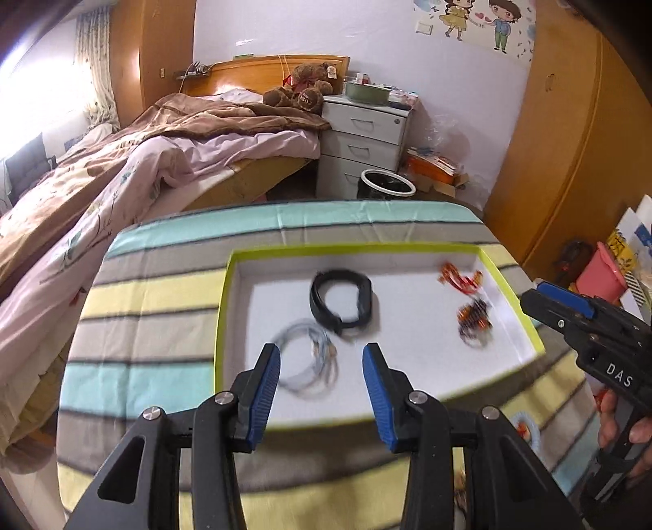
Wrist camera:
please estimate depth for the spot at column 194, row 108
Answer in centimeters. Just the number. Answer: 113.9
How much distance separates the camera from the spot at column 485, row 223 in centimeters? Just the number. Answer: 127.7
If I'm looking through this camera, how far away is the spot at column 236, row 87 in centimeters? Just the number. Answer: 133.7
